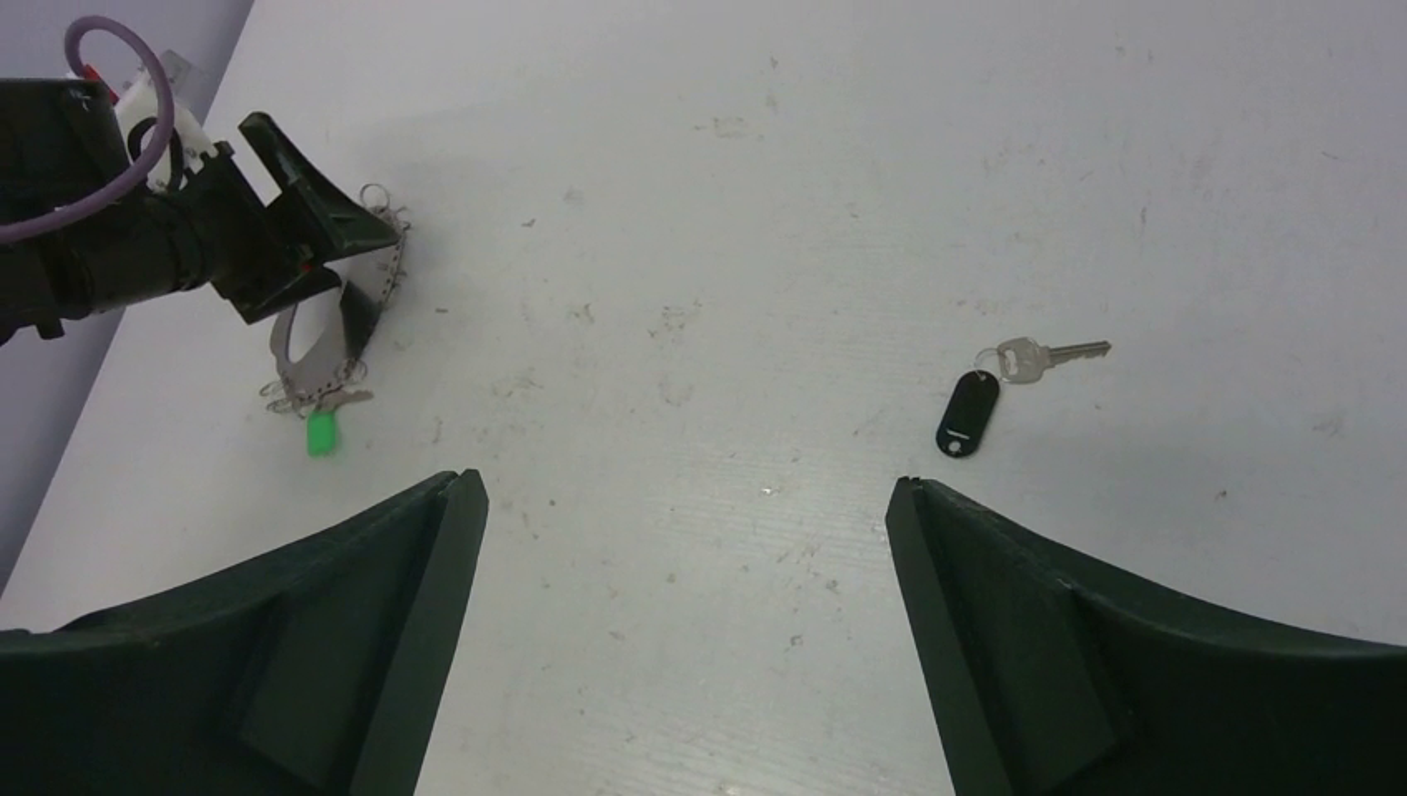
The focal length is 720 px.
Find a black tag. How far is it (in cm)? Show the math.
Position in the image: (979, 388)
Edge pixels: (951, 454), (985, 372)
Size in pixels = √((985 - 951)² + (454 - 372)²) = 89 px
Physical size ≈ 4.7 cm
Distance from the camera = focal length · physical size / size in pixels = 720 · 4.7 / 89 = 38.0 cm
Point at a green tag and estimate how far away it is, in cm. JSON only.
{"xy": [324, 418], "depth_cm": 54.2}
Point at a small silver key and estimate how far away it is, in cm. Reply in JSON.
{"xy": [1022, 357], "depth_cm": 37.4}
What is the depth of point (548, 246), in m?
0.52
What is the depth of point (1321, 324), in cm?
33.0
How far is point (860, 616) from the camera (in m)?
0.36
